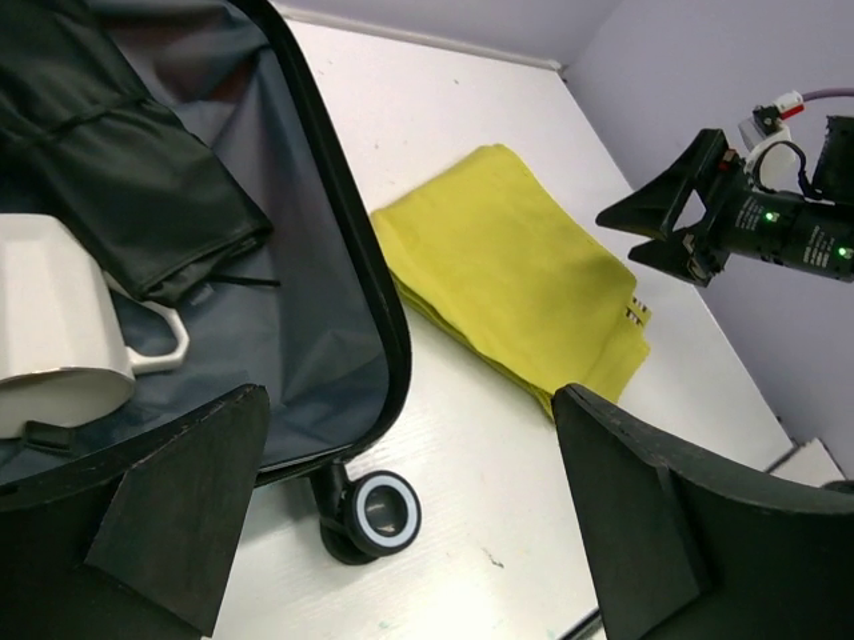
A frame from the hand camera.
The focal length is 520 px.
(1) If you cut the photo in half but wanted to keep the part of the garment seen at <120, 174>, which half would you keep, right or left?
Solution: Left.
(2) Would lifting the garment seen at <120, 174> straight up in the picture leave it on the right side of the image?
Solution: No.
